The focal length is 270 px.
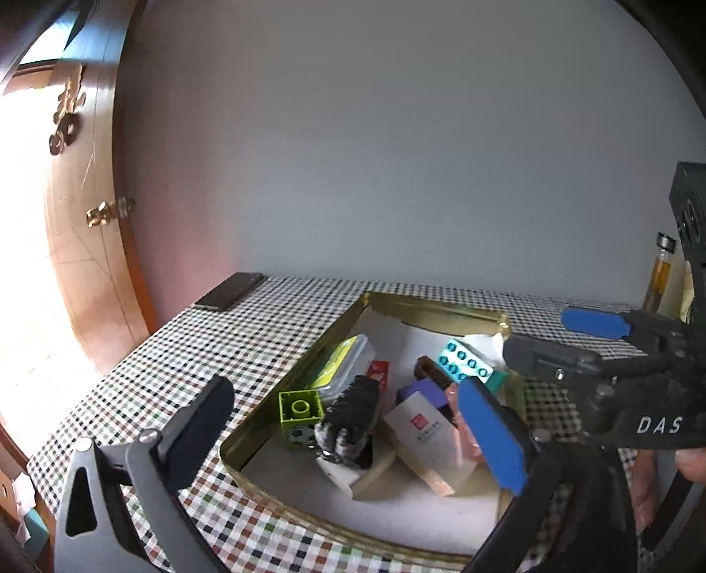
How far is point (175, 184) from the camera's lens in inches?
21.13

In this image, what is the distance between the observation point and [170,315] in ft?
2.424

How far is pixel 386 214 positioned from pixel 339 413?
0.399 meters

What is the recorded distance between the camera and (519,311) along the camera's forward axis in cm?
39.8

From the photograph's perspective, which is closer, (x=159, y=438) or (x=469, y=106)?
(x=159, y=438)

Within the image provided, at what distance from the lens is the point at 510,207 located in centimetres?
41.0

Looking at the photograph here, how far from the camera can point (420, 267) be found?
1.653ft

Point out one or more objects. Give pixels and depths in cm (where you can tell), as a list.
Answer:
- black phone (230, 290): 47.2 cm
- white card box (423, 430): 16.8 cm
- black brush (350, 417): 15.7 cm
- teal brick (463, 363): 22.7 cm
- wooden door (84, 246)
- green brick (300, 407): 19.0 cm

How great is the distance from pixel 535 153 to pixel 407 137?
0.248m

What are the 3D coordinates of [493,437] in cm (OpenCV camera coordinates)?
(4.8, 4.5, 7.0)

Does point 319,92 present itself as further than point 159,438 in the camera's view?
Yes

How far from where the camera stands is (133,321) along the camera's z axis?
61.8 centimetres

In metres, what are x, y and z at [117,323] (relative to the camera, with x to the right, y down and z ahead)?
(-0.721, 0.073, 0.625)

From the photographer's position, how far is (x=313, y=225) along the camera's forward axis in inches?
20.33

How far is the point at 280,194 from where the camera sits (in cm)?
50.2

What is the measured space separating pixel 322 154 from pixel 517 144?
0.368 meters

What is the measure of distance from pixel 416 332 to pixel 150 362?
359 millimetres

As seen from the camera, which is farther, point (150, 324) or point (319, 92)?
point (150, 324)
